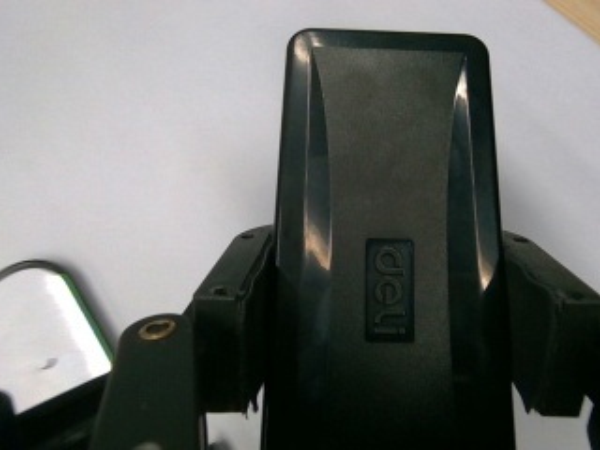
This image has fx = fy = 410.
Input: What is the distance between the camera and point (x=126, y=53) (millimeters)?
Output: roughly 210 mm
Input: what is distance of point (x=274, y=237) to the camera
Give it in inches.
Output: roughly 3.2 in
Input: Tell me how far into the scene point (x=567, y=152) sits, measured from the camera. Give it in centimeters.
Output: roughly 16.1 cm
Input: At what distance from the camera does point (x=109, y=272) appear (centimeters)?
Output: roughly 17.0 cm
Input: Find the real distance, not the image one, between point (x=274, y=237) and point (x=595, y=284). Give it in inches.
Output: roughly 5.2 in
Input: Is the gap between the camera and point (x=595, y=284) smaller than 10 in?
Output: yes
